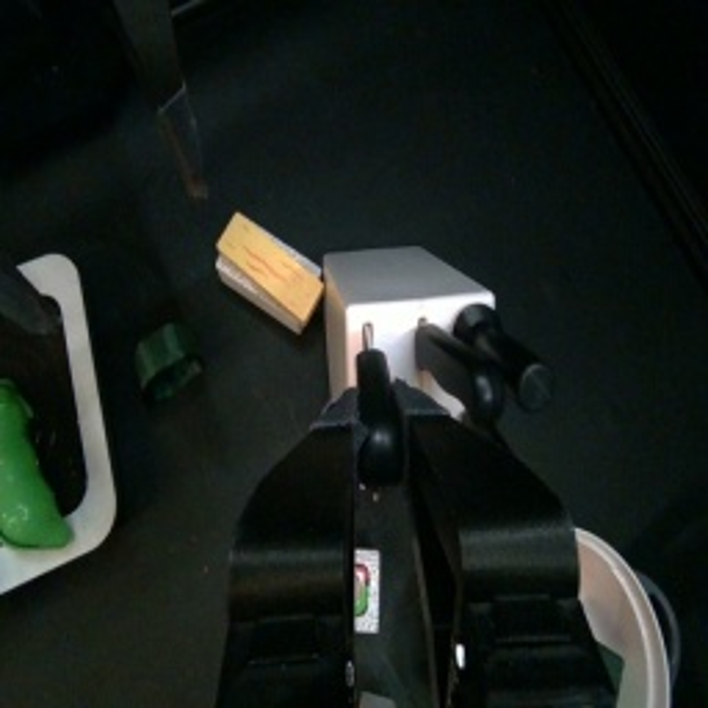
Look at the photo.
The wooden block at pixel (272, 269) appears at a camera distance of 30.3 cm.
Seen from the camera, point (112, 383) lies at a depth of 30.8 cm.
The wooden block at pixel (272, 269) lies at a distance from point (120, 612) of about 19.5 cm.
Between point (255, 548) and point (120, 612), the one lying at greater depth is point (120, 612).
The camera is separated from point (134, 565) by 28.5 cm.
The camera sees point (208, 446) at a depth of 30.5 cm.
